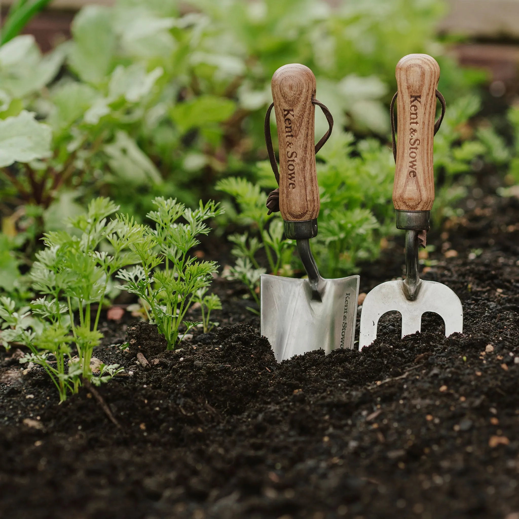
What's the actual width across the green leafy plant at (174, 262)? Give it in centimetres. Roughly is fine. Format: JSON
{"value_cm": 7}
The leather cord at (272, 156), the wooden handle at (295, 143): bigger? Format: JSON
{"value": "wooden handle"}
how far away is the leather cord at (272, 156) from the camera in this shot
Give it in centimetres. Roughly is fine. Format: JSON
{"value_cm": 71}
How long is the green leafy plant at (174, 262) at its longest point? Give it in centimetres. Roughly is fine. Format: JSON
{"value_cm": 12}
